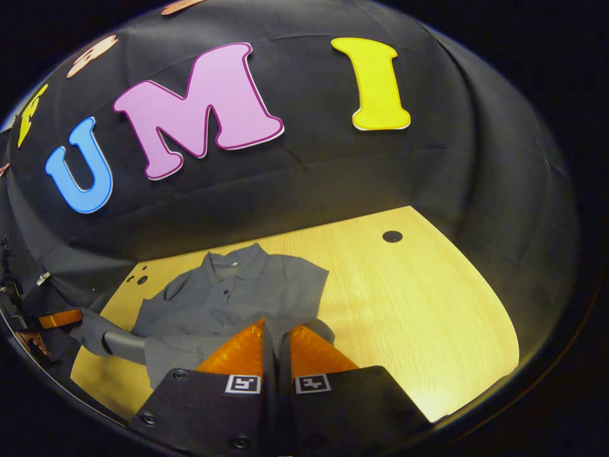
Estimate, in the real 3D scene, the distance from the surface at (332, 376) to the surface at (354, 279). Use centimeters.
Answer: Roughly 36.1cm
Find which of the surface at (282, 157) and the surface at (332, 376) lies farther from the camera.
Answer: The surface at (282, 157)
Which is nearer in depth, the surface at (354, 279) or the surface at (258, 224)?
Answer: The surface at (354, 279)
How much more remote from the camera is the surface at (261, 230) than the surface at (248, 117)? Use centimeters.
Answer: Roughly 23.8cm
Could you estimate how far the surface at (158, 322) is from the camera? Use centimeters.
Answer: Roughly 33.2cm
